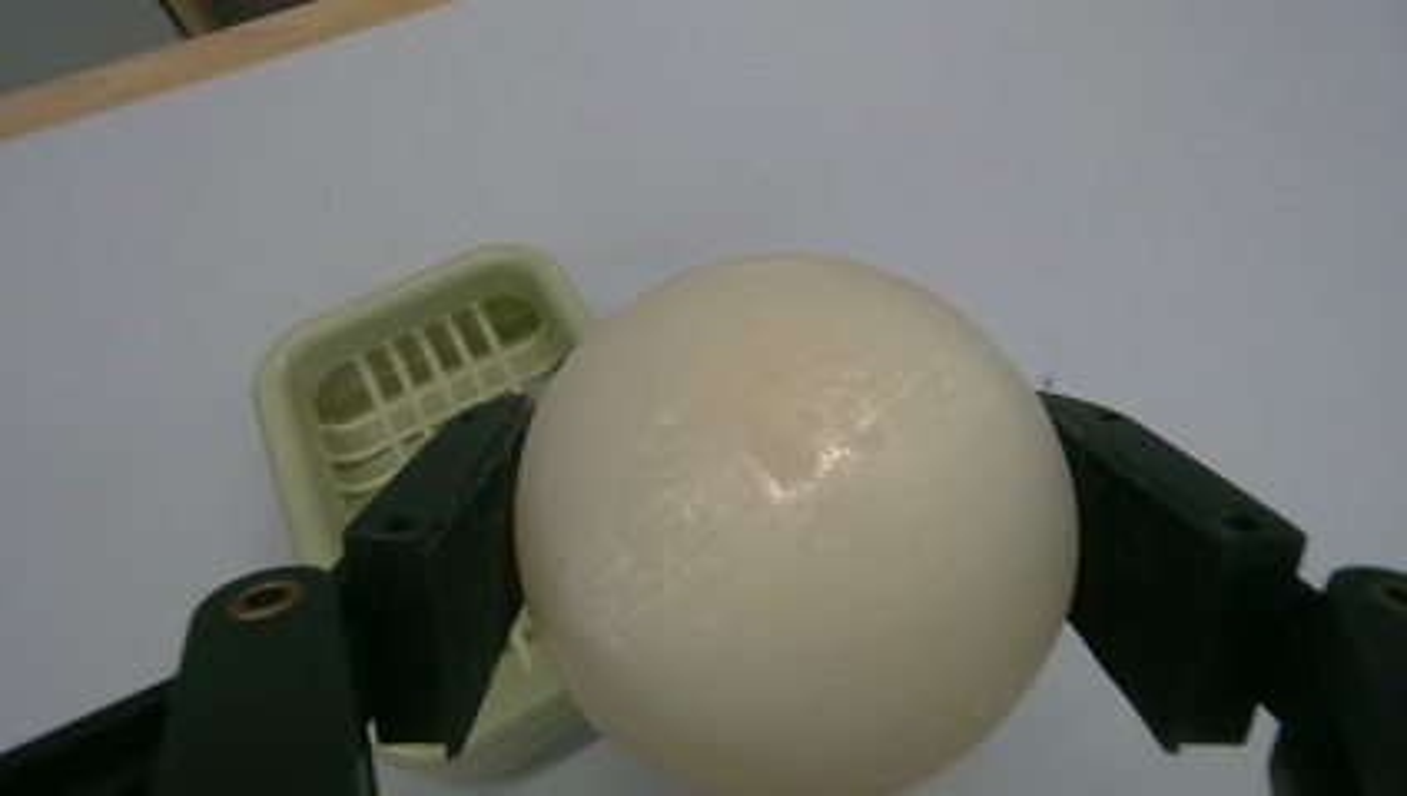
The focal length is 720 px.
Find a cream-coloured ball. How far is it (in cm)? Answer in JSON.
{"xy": [798, 499], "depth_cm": 7.1}
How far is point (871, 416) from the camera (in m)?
0.07
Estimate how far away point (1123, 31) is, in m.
0.30
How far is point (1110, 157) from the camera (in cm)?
26.1
